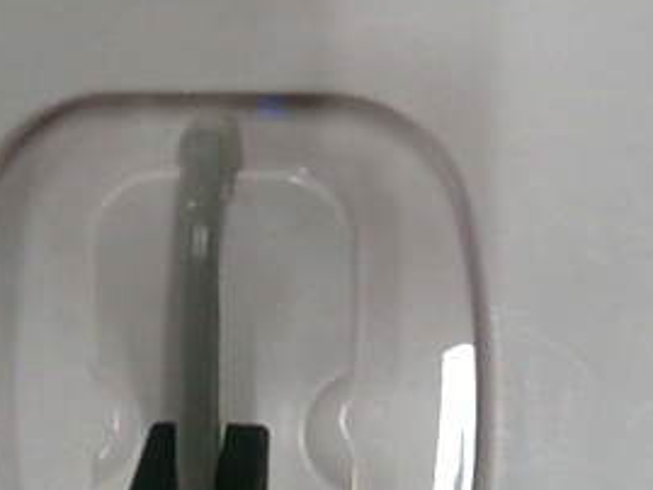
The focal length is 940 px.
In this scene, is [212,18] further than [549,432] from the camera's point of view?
No

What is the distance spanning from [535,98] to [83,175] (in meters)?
0.083

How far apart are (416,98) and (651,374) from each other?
6.8 centimetres

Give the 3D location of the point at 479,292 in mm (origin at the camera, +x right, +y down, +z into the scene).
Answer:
(28, 8, 177)

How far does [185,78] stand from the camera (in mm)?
164

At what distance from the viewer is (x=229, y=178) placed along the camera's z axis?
17.2cm

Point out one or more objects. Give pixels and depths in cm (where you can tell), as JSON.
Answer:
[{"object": "thin clear handle", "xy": [200, 270]}, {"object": "lid", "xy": [644, 52], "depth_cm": 16.6}]

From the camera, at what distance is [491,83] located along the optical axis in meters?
0.166

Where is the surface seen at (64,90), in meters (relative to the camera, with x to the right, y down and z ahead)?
(-0.047, -0.028, 0.164)

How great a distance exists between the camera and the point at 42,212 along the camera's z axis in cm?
17.3

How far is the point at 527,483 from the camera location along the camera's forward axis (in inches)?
7.24

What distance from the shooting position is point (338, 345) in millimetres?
181

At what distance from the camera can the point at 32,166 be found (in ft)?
0.556

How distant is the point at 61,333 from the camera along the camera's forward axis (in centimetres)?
17.9

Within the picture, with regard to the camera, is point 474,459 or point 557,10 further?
point 474,459

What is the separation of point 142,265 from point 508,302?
6.8 centimetres
